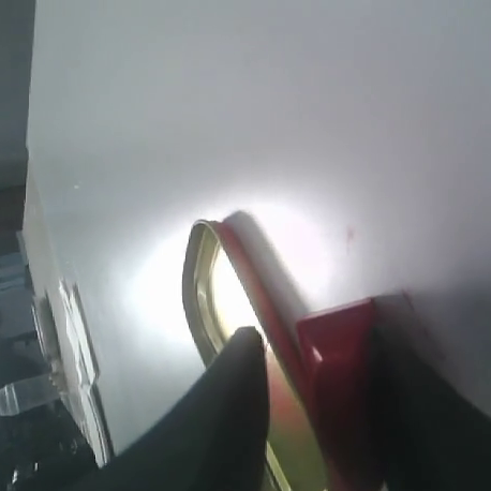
(1) Check the distance from my fingertips to the stamp at pixel (x=340, y=407).
Solution: 1.8 centimetres
